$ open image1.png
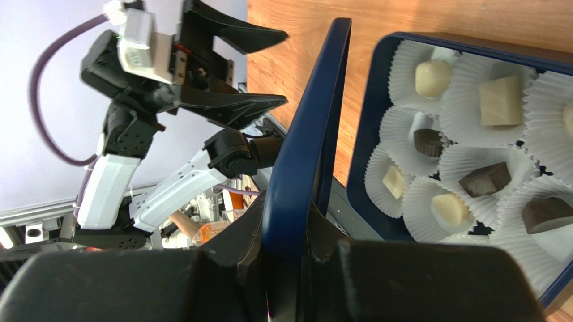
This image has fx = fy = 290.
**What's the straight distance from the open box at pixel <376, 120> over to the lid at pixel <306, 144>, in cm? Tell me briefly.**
Straight line: 21.5 centimetres.

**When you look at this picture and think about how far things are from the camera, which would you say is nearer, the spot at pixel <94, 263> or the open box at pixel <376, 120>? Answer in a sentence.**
That's the spot at pixel <94, 263>.

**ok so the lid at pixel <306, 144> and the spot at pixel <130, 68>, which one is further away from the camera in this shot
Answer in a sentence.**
That's the spot at pixel <130, 68>.

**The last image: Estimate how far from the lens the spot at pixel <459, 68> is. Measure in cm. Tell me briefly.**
Estimated at 21.5 centimetres.

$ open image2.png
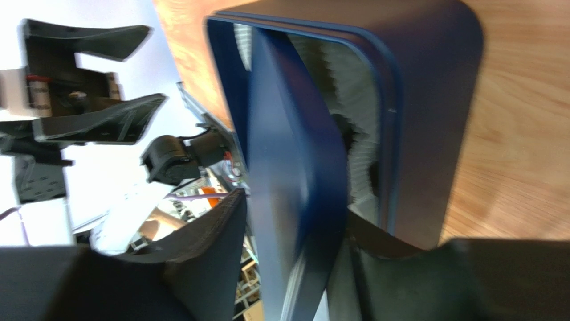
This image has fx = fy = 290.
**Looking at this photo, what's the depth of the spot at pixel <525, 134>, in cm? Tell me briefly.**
Roughly 11.9 centimetres.

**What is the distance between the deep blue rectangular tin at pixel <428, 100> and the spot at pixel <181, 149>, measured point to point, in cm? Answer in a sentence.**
It's about 48.1 centimetres.

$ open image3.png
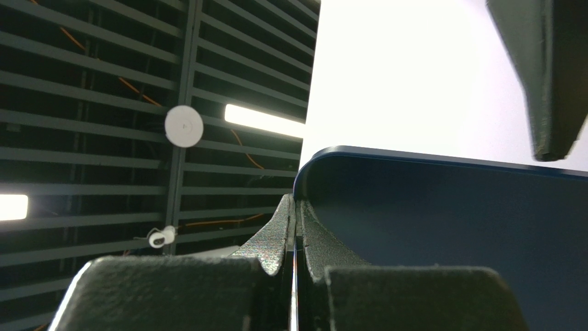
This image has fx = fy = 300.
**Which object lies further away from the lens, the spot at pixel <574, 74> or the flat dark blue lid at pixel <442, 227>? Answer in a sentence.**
The flat dark blue lid at pixel <442, 227> is the farther one.

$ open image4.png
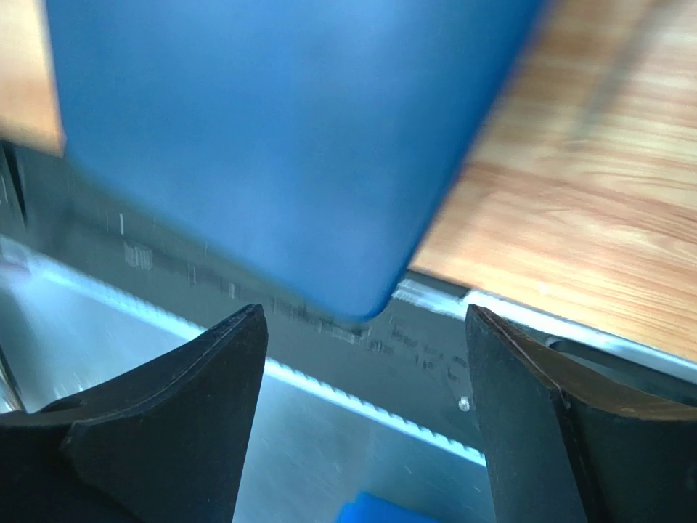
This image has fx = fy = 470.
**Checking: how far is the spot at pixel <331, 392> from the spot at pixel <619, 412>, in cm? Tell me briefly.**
Somewhere around 29.2 centimetres.

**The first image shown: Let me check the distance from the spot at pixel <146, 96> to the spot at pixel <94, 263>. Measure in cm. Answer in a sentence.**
They're about 39.5 centimetres apart.

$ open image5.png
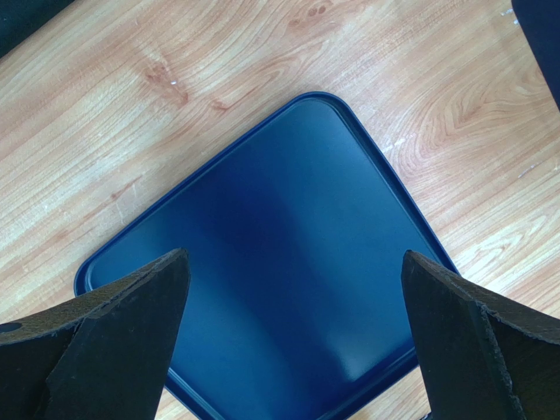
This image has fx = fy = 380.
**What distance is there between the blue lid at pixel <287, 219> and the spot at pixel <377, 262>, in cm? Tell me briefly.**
approx 6.5 centimetres

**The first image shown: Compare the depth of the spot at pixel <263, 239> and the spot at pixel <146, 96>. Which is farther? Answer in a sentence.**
The spot at pixel <146, 96> is the more distant one.

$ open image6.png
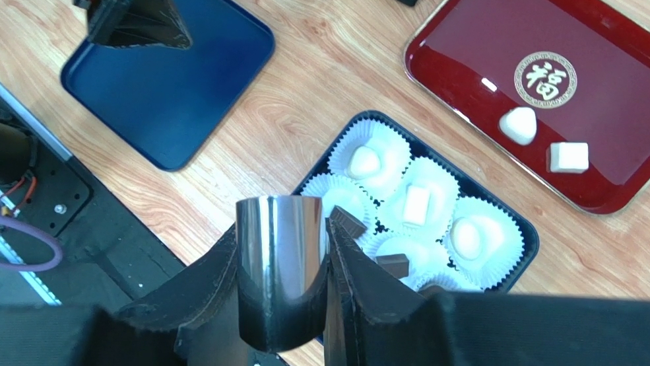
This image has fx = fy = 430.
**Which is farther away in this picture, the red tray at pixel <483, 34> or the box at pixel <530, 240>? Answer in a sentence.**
The red tray is more distant.

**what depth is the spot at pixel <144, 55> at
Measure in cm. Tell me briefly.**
Maybe 45.0 centimetres.

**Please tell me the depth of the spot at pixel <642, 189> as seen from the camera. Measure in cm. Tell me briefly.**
Roughly 38.9 centimetres.

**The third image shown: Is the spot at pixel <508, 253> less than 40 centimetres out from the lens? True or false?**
True.

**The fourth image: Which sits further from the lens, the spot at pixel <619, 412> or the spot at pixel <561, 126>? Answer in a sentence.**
The spot at pixel <561, 126>, it's more distant.

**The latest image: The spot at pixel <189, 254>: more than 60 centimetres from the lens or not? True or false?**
False.

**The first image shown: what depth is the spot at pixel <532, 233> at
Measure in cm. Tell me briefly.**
Approximately 19.7 centimetres.

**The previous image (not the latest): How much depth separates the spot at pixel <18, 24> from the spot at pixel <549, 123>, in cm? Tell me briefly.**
4.9 centimetres farther.

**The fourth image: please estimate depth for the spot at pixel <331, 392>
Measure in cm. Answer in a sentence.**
It's 33.8 centimetres away.

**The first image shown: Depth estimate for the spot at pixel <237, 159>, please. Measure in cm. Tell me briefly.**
51.8 centimetres.

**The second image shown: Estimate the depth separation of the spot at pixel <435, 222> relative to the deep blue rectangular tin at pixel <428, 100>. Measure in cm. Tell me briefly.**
Around 5.6 centimetres deeper.

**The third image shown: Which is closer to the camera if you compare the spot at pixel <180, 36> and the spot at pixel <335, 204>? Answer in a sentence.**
The spot at pixel <335, 204> is in front.

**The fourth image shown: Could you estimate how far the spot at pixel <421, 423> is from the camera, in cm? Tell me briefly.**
Close to 31.3 centimetres.

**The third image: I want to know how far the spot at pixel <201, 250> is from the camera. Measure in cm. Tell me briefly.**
Looks like 225.8 centimetres.

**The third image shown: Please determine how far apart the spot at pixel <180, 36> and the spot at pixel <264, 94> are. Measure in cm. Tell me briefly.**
Around 80.6 centimetres.

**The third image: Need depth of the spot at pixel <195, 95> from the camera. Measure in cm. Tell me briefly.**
Maybe 203.8 centimetres.

